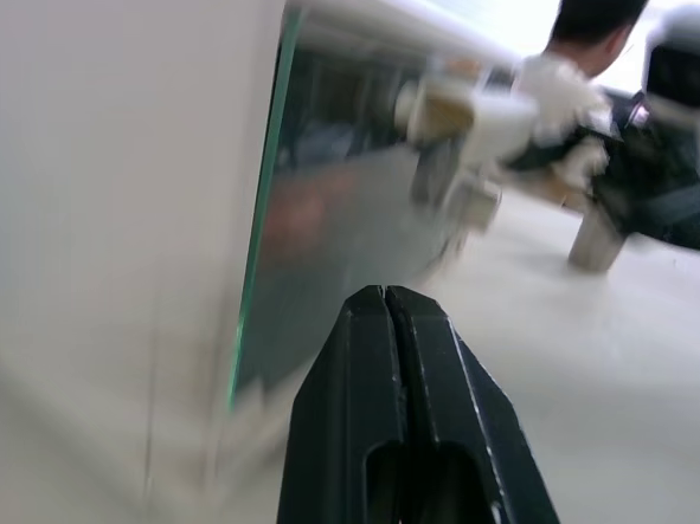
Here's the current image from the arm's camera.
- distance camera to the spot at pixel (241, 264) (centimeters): 11.7
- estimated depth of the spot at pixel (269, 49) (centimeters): 9.9
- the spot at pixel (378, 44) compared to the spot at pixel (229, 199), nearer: spot at pixel (229, 199)
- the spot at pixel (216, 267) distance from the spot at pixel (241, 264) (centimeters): 0.7
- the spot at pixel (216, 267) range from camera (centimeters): 11.9
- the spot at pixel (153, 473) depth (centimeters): 17.4
